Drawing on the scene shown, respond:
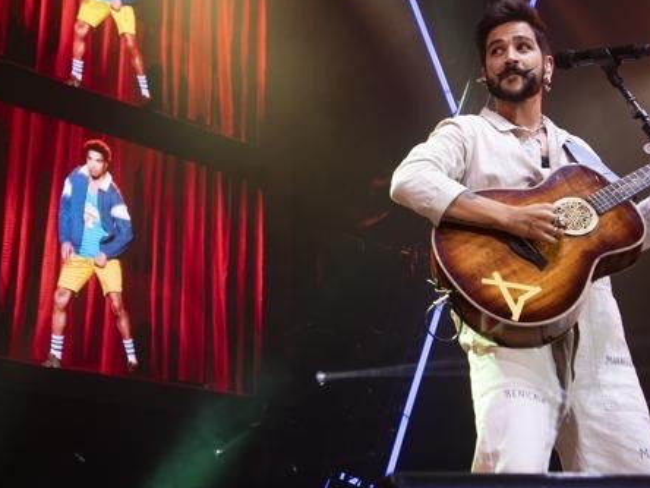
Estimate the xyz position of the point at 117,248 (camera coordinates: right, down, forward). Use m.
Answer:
(-1.40, 0.03, 6.68)

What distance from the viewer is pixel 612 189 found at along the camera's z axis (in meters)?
2.71

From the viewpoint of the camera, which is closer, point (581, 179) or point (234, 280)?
point (581, 179)

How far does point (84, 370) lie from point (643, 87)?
4.63 m

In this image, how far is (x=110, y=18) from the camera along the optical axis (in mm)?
7117

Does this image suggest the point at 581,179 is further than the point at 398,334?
No

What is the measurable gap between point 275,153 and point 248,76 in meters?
0.66

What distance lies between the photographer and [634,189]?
274 cm

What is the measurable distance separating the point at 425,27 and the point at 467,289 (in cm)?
522

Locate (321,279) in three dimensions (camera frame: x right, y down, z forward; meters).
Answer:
(-0.03, 0.28, 7.68)

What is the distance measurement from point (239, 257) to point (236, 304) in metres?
0.36

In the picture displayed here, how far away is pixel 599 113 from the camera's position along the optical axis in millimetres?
7600

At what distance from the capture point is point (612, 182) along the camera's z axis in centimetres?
275

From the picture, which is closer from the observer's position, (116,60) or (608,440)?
(608,440)

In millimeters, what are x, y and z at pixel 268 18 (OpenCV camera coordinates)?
(-466, -1868, 8102)

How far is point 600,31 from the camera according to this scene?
728 centimetres

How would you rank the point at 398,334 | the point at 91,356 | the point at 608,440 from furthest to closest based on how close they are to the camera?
the point at 398,334, the point at 91,356, the point at 608,440

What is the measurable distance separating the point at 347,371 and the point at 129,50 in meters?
2.83

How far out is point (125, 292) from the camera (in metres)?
6.67

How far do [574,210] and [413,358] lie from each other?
4.93 meters

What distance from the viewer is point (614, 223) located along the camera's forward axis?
104 inches

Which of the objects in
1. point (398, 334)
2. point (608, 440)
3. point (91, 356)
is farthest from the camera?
point (398, 334)

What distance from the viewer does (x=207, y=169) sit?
741cm
